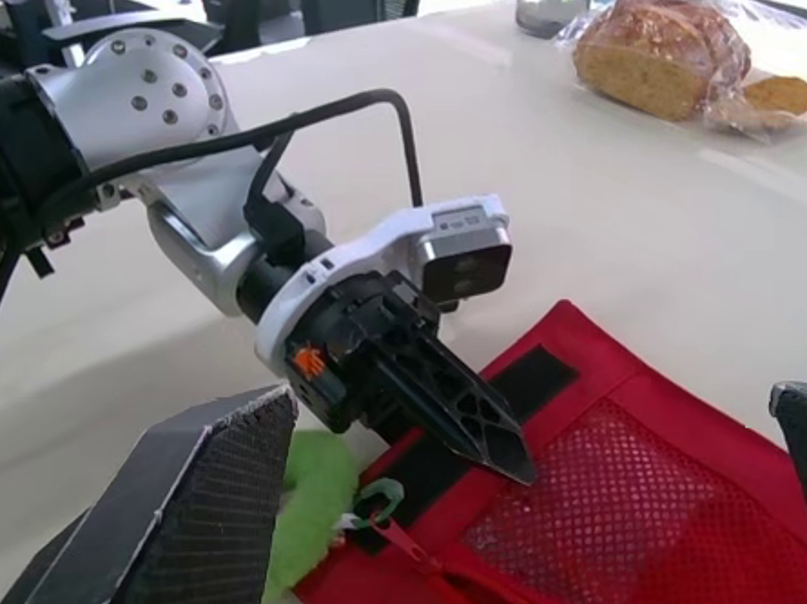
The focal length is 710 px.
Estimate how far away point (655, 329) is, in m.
0.373
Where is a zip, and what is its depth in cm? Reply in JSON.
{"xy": [425, 561], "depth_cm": 26.3}
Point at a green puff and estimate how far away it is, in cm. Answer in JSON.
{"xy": [320, 465], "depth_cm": 28.3}
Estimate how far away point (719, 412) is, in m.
0.318
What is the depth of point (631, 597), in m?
0.253
